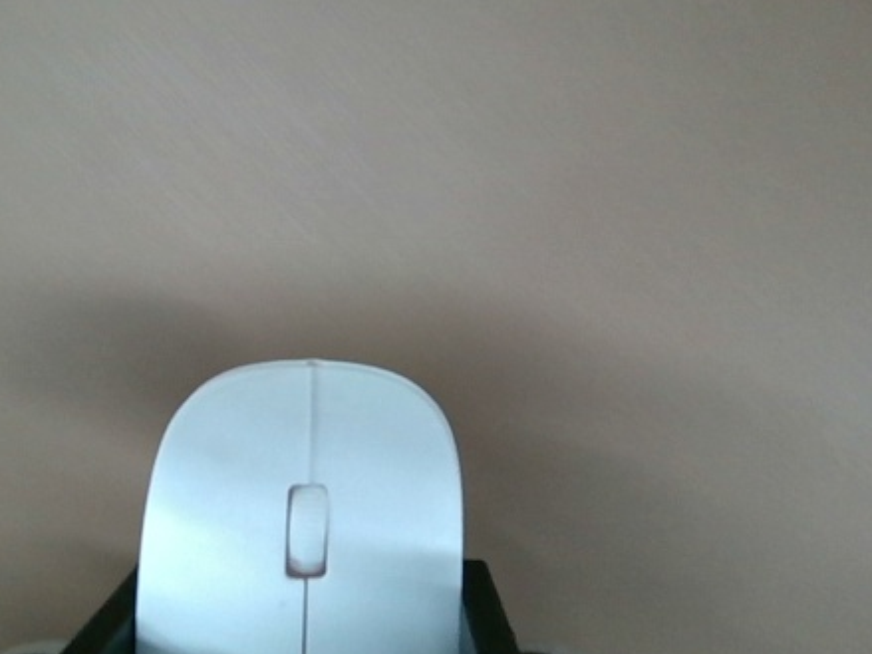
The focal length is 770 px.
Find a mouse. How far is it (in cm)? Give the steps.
Position in the image: (302, 547)
Edges: (140, 567), (461, 567)
Size in the image = 461 - 140 = 321 px
Real size ≈ 5.7 cm
Depth = focal length * real size / size in the image = 770 * 5.7 / 321 = 13.7 cm
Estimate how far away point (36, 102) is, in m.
0.188
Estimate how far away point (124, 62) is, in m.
0.188
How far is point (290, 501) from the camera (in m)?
0.139
